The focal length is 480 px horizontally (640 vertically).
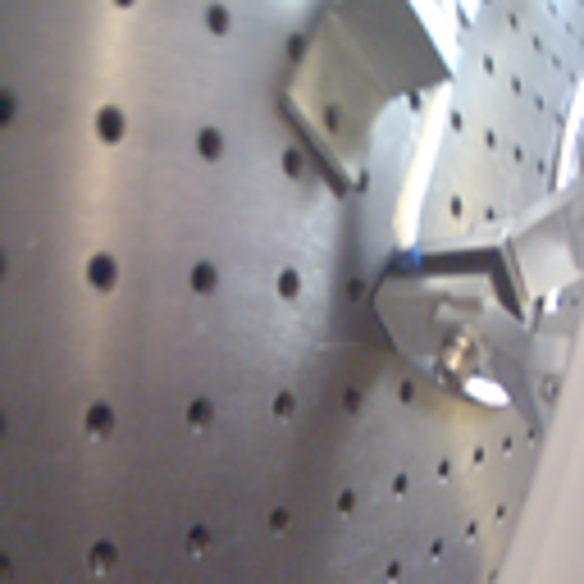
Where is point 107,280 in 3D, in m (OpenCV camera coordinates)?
(-0.042, -0.002, 0.101)

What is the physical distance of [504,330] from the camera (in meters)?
0.096

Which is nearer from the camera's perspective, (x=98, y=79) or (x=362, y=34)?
(x=98, y=79)

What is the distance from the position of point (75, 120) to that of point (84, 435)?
0.050m

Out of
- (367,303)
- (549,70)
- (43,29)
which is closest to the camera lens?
(43,29)

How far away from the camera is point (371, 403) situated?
0.142 m

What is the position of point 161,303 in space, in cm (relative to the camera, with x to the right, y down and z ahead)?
(-3.0, 0.1, 10.3)

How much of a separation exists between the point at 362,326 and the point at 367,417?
2.1 cm

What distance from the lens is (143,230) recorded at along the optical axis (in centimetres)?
10.0

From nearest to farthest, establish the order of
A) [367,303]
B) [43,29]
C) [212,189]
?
1. [43,29]
2. [212,189]
3. [367,303]

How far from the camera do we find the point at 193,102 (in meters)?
0.106

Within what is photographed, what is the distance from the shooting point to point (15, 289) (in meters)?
0.084

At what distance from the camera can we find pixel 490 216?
0.599ft

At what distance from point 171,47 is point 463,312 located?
0.267 ft

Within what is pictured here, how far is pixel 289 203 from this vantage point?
0.122 meters

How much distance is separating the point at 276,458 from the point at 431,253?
0.194ft

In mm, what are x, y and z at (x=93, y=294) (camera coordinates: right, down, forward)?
(-42, 0, 94)

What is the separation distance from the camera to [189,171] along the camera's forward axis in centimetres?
10.6

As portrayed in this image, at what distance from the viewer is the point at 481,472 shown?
0.181 metres

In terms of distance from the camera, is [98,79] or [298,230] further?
[298,230]

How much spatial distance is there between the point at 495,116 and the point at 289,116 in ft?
0.341

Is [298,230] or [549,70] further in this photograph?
[549,70]
